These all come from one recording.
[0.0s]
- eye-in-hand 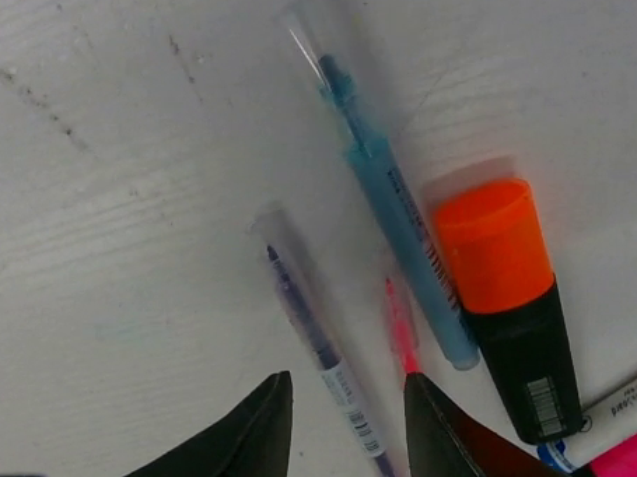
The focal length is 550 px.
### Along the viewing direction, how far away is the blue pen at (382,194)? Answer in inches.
6 inches or so.

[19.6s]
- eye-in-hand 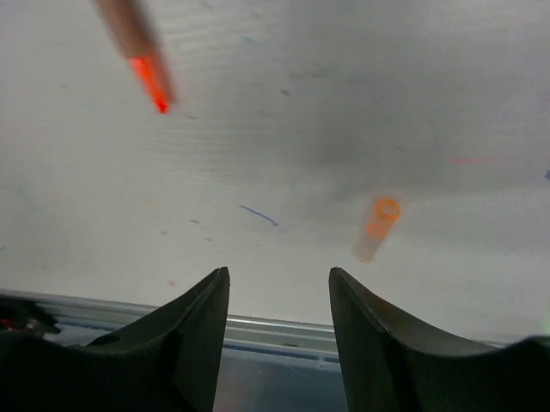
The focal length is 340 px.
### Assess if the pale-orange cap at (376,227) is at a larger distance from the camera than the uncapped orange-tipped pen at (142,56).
Yes

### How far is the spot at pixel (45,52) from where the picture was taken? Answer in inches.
5 inches, roughly.

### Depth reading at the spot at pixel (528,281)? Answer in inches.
Somewhere near 7 inches.

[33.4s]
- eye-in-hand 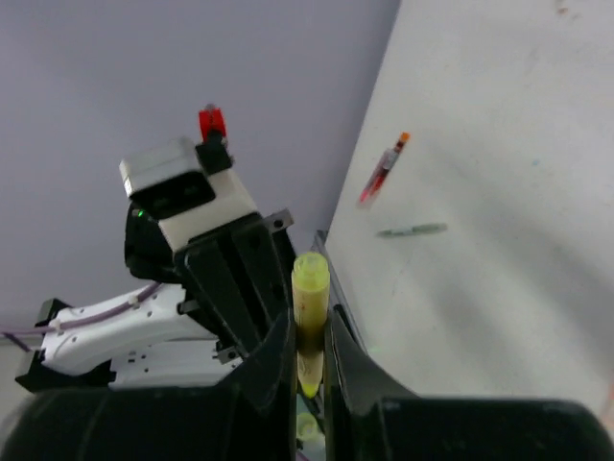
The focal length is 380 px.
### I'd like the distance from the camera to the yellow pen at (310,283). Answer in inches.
4 inches, roughly.

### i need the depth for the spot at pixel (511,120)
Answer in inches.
The spot at pixel (511,120) sits about 13 inches away.

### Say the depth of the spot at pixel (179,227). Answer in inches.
About 9 inches.

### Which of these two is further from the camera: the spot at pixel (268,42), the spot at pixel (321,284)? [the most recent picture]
the spot at pixel (268,42)

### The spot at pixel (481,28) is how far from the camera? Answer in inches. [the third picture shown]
It's 15 inches away.

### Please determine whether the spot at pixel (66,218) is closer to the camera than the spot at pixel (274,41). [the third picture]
No

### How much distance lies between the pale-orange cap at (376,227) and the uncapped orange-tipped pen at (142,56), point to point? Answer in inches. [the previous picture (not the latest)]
5 inches

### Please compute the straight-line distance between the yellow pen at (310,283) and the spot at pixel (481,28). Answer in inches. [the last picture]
About 15 inches apart.

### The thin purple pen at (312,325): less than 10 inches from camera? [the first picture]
Yes

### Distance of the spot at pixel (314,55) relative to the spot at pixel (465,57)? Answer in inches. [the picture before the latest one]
Estimated: 2 inches.

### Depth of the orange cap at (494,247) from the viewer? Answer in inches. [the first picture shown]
Roughly 6 inches.

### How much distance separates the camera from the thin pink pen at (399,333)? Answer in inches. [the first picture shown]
Somewhere near 7 inches.

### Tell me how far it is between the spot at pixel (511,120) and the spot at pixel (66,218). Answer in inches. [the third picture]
My estimate is 28 inches.

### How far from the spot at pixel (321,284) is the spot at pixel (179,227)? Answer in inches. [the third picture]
roughly 6 inches

